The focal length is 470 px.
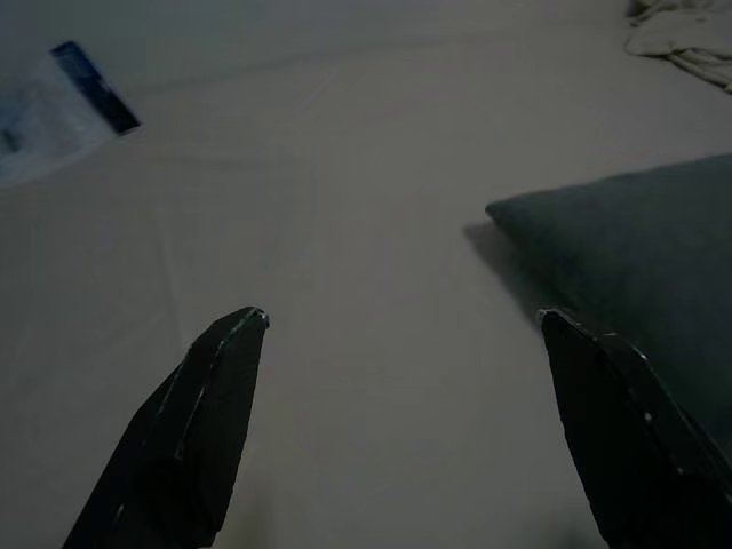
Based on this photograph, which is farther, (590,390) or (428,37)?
(428,37)

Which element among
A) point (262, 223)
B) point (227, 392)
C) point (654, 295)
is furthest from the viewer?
point (262, 223)

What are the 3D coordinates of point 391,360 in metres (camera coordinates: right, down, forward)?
(0.020, 0.074, 0.405)

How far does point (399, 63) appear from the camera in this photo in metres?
0.829

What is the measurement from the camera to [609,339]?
0.278 ft

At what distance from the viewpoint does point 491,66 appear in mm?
824

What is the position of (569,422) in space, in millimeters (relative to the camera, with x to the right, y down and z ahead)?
(41, 30, 96)

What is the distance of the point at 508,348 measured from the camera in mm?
406

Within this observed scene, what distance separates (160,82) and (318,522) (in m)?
0.742

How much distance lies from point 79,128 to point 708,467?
2.659ft

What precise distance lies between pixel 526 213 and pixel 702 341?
6.61 inches

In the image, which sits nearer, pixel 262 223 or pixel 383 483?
pixel 383 483

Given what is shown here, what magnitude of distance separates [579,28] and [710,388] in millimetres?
883

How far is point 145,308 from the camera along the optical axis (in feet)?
1.543

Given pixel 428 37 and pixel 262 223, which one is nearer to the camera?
pixel 262 223

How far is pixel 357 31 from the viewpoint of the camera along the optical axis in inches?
32.84

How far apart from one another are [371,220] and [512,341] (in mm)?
208

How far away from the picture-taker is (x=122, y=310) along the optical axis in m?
0.471

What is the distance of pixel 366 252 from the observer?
0.493 m

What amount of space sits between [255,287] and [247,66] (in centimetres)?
52.6

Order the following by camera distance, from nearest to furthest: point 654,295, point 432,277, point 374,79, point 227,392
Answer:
1. point 227,392
2. point 654,295
3. point 432,277
4. point 374,79

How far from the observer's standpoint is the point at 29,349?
1.474ft

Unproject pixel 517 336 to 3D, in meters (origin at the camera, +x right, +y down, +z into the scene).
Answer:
(0.132, 0.054, 0.413)
